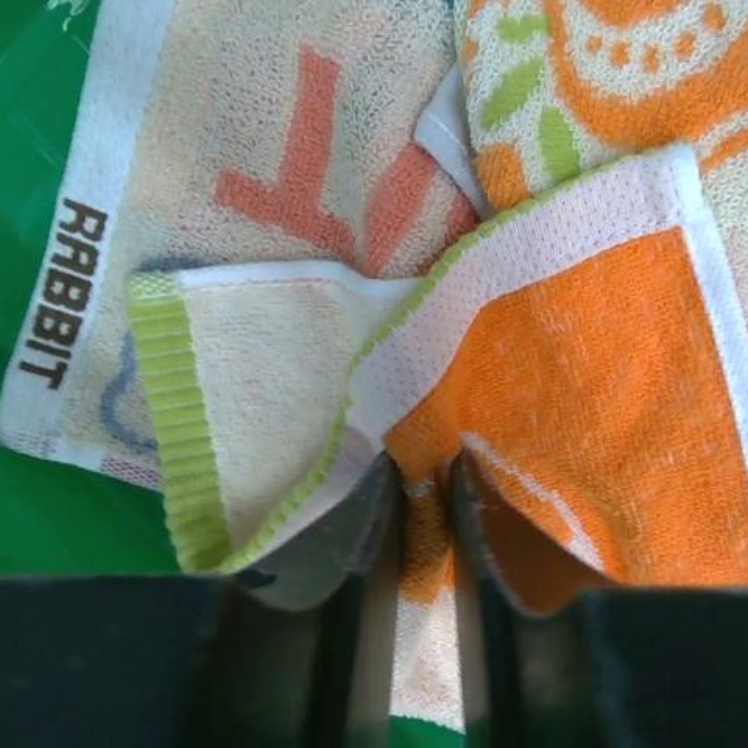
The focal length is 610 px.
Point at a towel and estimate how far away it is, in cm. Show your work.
Location: (243, 136)
Edge pixels: (63, 183), (413, 274)
Size in the image = √((413 − 63)² + (274 − 183)²) = 362 px
Real size ≈ 8.2 cm
Depth = focal length × real size / size in the image = 610 × 8.2 / 362 = 13.8 cm
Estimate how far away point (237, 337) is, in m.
0.141
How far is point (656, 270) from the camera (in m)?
0.132
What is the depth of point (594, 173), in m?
0.125
